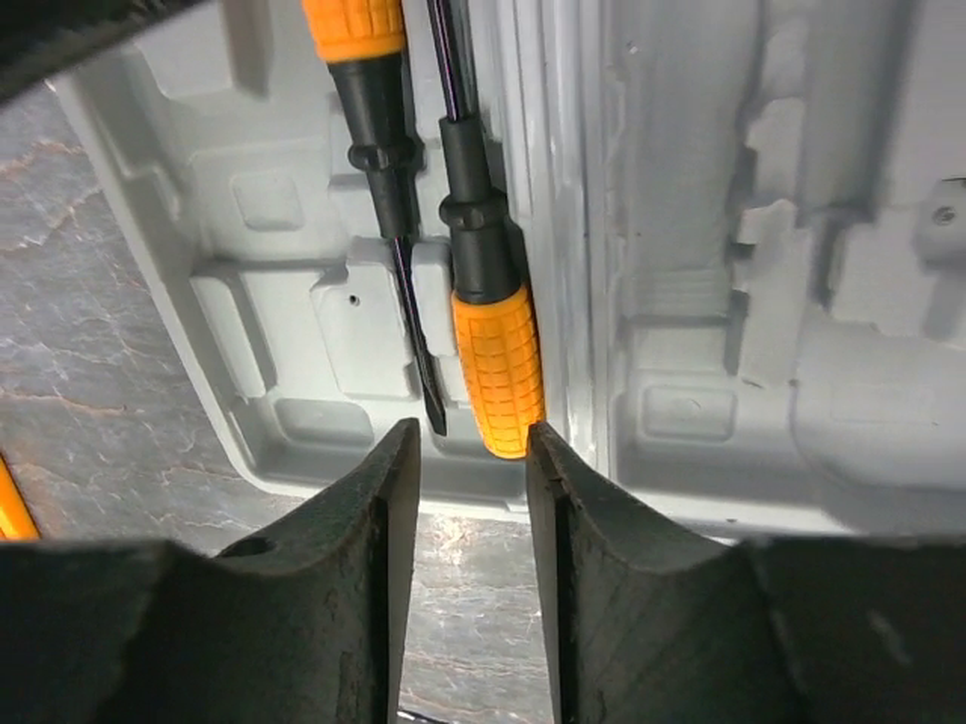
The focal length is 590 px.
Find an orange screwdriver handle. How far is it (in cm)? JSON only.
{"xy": [494, 332], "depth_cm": 15.1}
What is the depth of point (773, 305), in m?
0.135
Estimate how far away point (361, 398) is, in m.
0.191
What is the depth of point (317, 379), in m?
0.196
